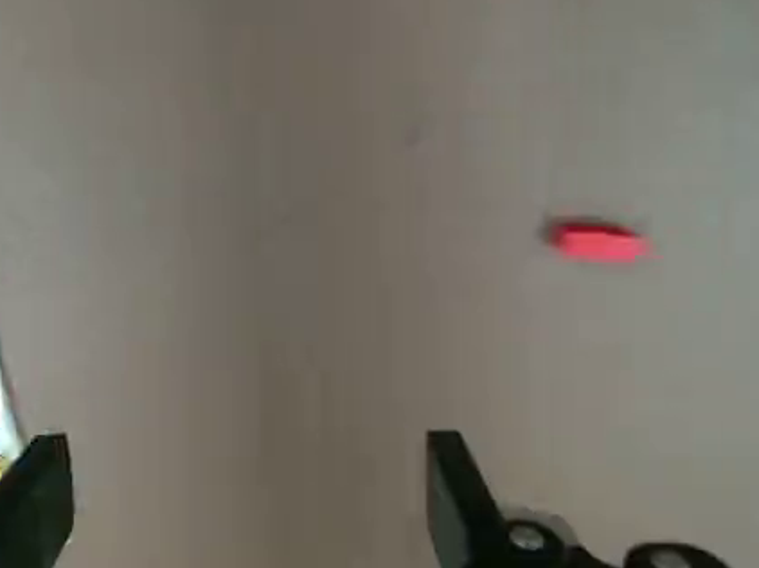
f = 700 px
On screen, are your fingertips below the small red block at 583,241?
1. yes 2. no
1
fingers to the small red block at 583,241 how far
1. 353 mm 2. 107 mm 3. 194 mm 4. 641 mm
3
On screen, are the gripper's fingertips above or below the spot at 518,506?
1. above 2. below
1
